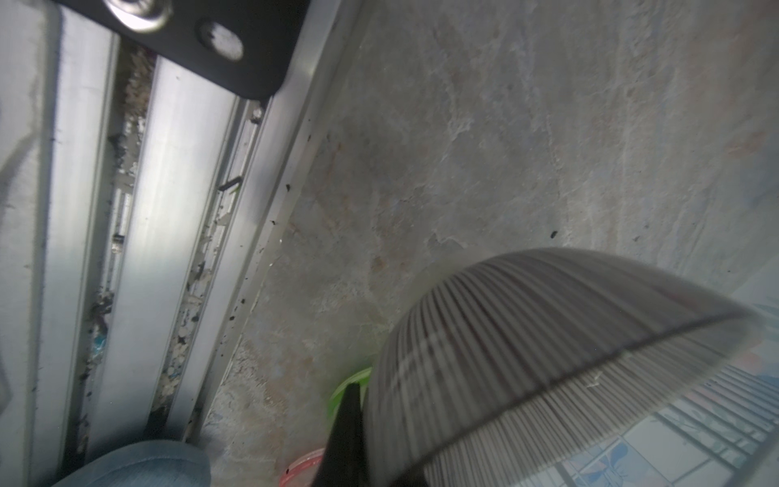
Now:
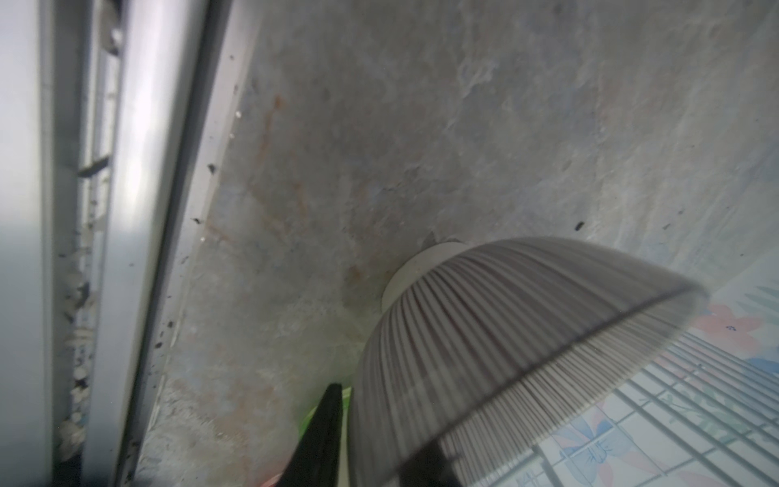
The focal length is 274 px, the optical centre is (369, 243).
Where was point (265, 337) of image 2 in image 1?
[312, 310]
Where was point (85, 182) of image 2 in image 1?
[220, 193]
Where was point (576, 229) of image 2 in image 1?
[551, 237]
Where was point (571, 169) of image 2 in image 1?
[538, 188]
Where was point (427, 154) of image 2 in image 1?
[430, 177]
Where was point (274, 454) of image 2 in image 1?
[305, 430]
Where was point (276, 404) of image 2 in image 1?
[313, 375]
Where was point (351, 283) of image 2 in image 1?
[376, 270]
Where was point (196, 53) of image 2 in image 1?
[298, 121]
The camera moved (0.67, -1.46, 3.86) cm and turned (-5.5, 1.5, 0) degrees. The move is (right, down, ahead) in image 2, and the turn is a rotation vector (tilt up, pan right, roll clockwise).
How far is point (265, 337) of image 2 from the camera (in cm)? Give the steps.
Match in image 1: (312, 310)
Lens distortion: small
With the camera's turn undone = (312, 310) rotated by (5.5, -1.5, 0) degrees = (306, 283)
Disparity in y = 283 - 337 = -54 px
Pixels from centre = 283 - 243 = 40 px
Depth = (focal length * move down - pixels from centre * move ahead) / disparity = (274 * (-1.46) - 40 * 3.86) / (-54) = (-400.04 - 154.4) / (-54) = -554.44 / (-54) = 10.3 cm
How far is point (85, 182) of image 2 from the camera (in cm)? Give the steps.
Match in image 1: (220, 193)
Lens distortion: small
With the camera's turn undone = (220, 193) rotated by (5.5, -1.5, 0) degrees = (207, 164)
Disparity in x = 207 - 85 = 122 px
Pixels from centre = 207 - 369 = -162 px
Depth = (focal length * move right - pixels from centre * move ahead) / disparity = (274 * 0.67 - (-162) * 3.86) / 122 = (183.58 - (-625.32)) / 122 = 808.9 / 122 = 6.6 cm
